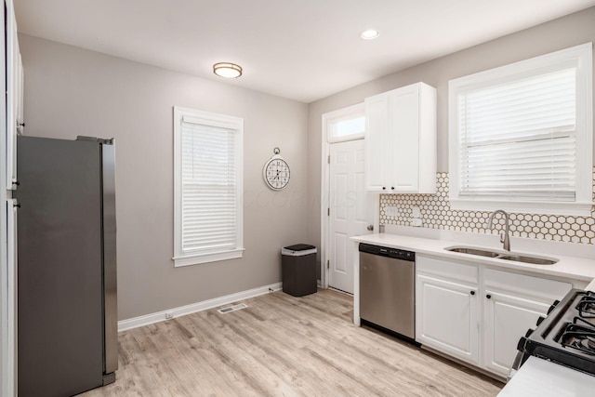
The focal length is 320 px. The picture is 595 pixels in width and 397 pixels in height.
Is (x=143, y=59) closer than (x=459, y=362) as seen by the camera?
No

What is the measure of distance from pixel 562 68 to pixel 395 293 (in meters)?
2.26

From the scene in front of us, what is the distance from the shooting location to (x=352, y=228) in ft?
13.9

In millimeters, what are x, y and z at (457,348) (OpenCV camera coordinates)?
(1261, 1177, 2480)

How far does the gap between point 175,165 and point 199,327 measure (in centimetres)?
174

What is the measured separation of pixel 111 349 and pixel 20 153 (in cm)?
147

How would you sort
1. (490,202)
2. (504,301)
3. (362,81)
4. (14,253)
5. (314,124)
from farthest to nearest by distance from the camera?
(314,124) → (362,81) → (490,202) → (504,301) → (14,253)

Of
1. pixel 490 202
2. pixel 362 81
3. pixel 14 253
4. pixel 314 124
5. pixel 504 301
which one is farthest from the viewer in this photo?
pixel 314 124

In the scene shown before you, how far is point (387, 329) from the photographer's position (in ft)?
9.93

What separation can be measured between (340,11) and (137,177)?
8.10 feet

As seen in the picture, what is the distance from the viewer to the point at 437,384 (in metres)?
2.27

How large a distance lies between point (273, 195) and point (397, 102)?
6.68 feet

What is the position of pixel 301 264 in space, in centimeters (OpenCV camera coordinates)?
(6, 88, 419)

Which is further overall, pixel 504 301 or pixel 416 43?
pixel 416 43

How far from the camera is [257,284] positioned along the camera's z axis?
4.27m

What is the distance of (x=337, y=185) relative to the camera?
175 inches

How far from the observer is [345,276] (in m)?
4.32

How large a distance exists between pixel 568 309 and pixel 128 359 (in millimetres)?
2980

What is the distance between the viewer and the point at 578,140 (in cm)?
238

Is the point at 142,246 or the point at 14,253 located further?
the point at 142,246

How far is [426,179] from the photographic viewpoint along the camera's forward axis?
314 cm

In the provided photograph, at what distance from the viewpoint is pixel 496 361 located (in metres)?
2.26

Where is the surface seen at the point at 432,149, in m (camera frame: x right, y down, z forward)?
(1.37, -0.50, 3.19)
